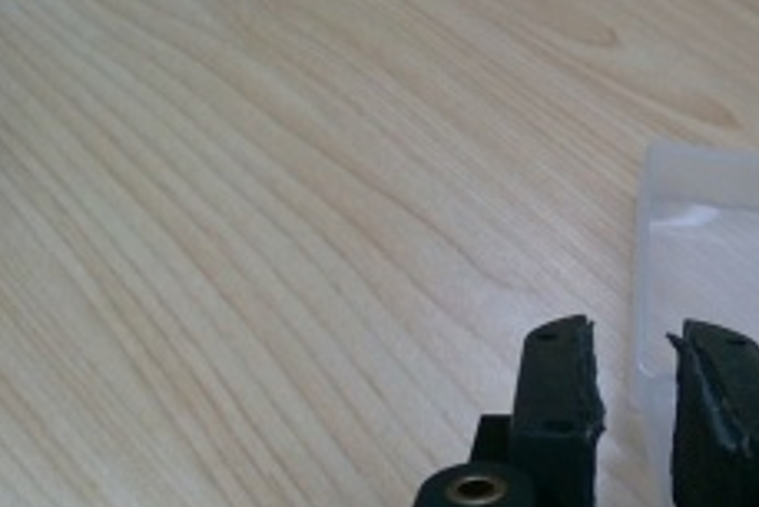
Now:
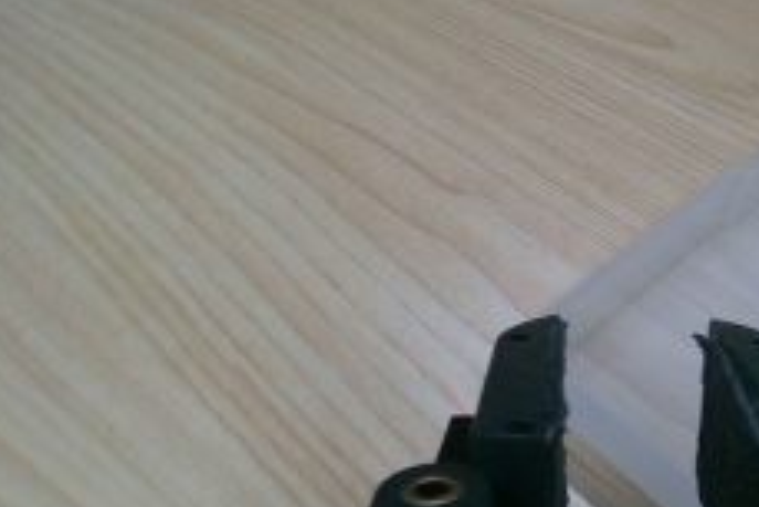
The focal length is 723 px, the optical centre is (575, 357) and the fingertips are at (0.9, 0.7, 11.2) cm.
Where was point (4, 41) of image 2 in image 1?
[37, 71]
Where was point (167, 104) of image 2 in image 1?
[205, 159]
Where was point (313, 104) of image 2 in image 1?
[357, 169]
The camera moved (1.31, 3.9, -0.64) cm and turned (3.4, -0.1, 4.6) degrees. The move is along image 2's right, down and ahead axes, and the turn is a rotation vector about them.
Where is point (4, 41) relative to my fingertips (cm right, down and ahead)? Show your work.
In image 1: (37, 71)
Lens distortion: small
Without the rotation = (37, 71) rotated by (-3.4, 0.1, -4.6) degrees = (30, 162)
Shift in y = 162 - 41 = 121 px
Pixels from centre = 162 - 357 = -195 px
Depth = (focal length · move down - pixels from centre · move ahead) / shift = (723 · 3.9 - (-195) · (-0.64)) / 121 = (2819.7 - 124.8) / 121 = 2694.9 / 121 = 22.3 cm
Right of the camera ≈ -17.8 cm
Down from the camera ≈ -9.9 cm
From the fingertips = (right, down, depth) - fingertips = (-17.8, -9.9, 22.3) - (0.9, 0.7, 11.2) = (-18.7, -10.6, 11.1) cm
Is that point where the fingertips would close? no
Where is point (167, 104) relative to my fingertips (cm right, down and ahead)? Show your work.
In image 1: (205, 159)
Lens distortion: small
Without the rotation = (205, 159) rotated by (-3.4, 0.1, -4.6) degrees = (199, 234)
Shift in y = 234 - 104 = 130 px
Pixels from centre = 234 - 357 = -123 px
Depth = (focal length · move down - pixels from centre · move ahead) / shift = (723 · 3.9 - (-123) · (-0.64)) / 130 = (2819.7 - 78.72) / 130 = 2740.98 / 130 = 21.1 cm
Right of the camera = (x - centre x) · depth / focal length = (167 - 575) · 21.1 / 723 = -11.9 cm
Down from the camera = (y - centre y) · depth / focal length = (104 - 357) · 21.1 / 723 = -7.4 cm
From the fingertips = (right, down, depth) - fingertips = (-11.9, -7.4, 21.1) - (0.9, 0.7, 11.2) = (-12.8, -8.1, 9.9) cm
Is that point where the fingertips would close? no
